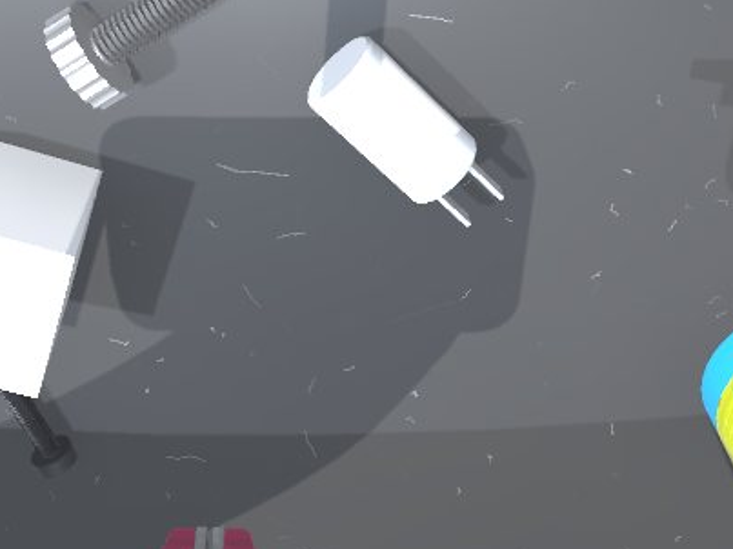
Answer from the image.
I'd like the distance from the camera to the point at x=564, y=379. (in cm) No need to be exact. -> That's 38 cm.
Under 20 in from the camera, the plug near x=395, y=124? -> Yes
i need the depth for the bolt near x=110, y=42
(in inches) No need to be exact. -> About 11 in from the camera.
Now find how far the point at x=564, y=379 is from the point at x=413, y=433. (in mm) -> roughly 56 mm
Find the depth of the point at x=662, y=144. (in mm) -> I'd estimate 330 mm.
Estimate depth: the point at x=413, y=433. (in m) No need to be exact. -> About 0.39 m.
